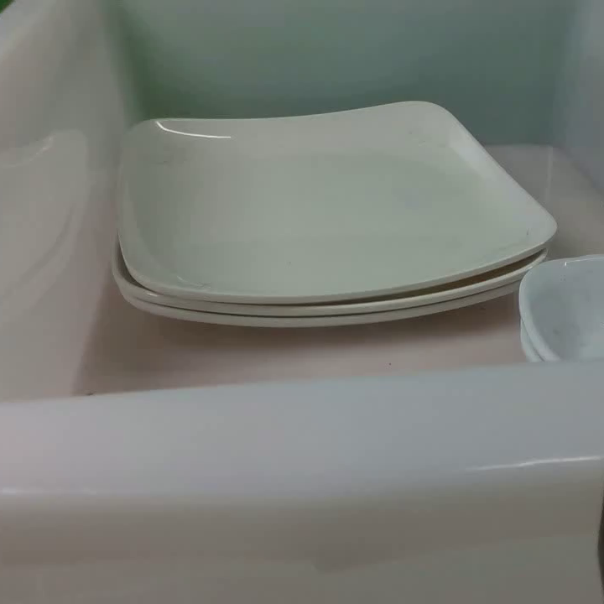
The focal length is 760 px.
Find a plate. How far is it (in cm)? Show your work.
Location: (342, 206)
Opposite edges: (119, 219), (525, 191)
Apparent size = √((525 - 119)² + (219 - 191)²) = 407 px
Physical size ≈ 24.0 cm
Distance from the camera = focal length × physical size / apparent size = 760 × 24.0 / 407 = 44.8 cm
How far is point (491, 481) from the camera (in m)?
0.140
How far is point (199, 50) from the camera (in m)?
0.556
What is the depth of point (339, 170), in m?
0.513
